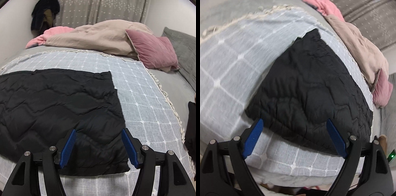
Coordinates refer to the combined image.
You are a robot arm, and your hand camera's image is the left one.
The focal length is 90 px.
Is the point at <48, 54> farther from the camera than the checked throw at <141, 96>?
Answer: yes
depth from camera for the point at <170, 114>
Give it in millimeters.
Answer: It's roughly 280 mm from the lens.
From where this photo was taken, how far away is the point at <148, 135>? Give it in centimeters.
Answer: Roughly 20.9 cm.
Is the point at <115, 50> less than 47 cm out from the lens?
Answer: no
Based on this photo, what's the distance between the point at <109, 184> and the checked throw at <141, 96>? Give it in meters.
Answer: I'd say 0.306 m.
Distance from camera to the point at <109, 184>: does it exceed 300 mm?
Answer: no
